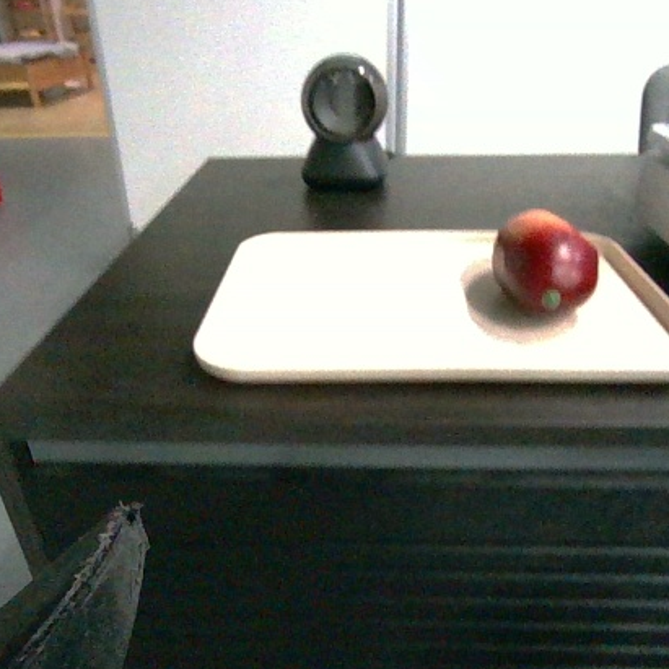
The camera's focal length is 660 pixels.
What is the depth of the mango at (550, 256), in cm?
43.8
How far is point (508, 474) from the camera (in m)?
0.362
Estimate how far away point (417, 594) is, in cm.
40.3
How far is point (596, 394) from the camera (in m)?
0.367
